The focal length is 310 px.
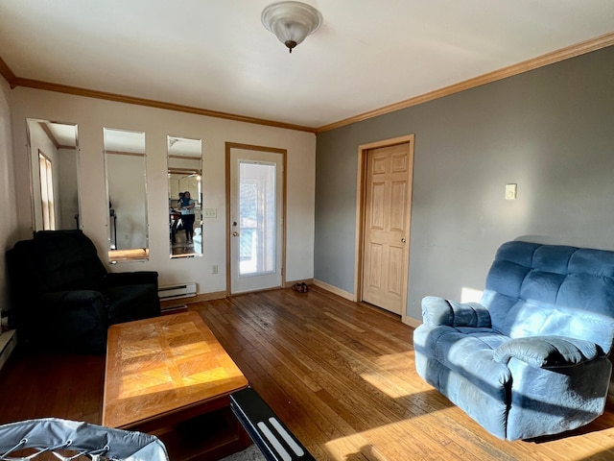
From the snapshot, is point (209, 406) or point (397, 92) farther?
point (397, 92)

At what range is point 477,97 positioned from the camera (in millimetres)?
2814

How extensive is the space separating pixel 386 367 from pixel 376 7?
2.53 metres

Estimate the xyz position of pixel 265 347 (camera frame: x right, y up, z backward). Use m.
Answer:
(-0.38, -1.07, -2.89)

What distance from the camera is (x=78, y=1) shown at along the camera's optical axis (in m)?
1.79

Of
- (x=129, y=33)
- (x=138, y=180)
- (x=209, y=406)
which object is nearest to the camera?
(x=209, y=406)

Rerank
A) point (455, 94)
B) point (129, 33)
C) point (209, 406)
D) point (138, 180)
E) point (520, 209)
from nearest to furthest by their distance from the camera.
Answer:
1. point (209, 406)
2. point (129, 33)
3. point (520, 209)
4. point (455, 94)
5. point (138, 180)

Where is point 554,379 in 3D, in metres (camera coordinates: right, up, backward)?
(1.29, -0.78, -1.64)

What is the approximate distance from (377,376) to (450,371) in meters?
0.60

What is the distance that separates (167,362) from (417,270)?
2.59 m

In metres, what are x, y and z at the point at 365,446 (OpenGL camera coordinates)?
(0.32, -1.19, -1.74)

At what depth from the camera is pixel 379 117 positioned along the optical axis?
3.80m

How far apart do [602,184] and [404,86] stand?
1.76 m

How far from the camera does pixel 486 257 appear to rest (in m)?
2.78

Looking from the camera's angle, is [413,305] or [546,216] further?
[413,305]

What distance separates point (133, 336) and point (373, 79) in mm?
2845

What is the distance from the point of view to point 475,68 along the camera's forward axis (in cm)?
259

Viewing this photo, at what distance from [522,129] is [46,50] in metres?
3.73

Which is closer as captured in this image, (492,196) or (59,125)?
(492,196)

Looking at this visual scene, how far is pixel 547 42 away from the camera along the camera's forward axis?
2.15m

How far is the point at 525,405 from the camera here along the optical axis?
166 centimetres

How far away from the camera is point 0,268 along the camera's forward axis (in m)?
2.64

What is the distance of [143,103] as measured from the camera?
355 cm
